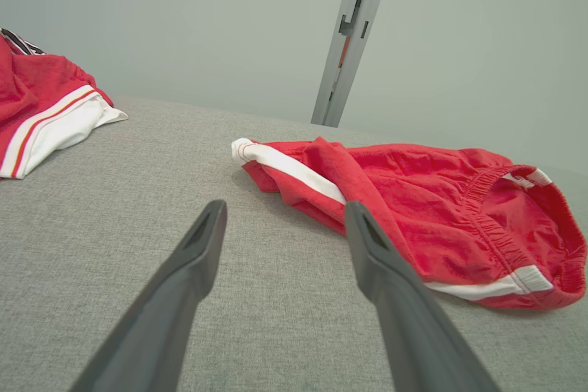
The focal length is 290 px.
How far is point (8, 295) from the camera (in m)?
0.165
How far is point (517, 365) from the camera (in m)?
0.190
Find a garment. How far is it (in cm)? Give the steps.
Position in the image: (421, 209)
Edges: (232, 145), (586, 261)
Span in the image = sqrt((586 - 232)**2 + (261 - 145)**2) = 373 px
Physical span ~ 32.1 cm
Distance = focal length * physical span / span in the image = 290 * 32.1 / 373 = 25.0 cm
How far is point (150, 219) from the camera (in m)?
0.227
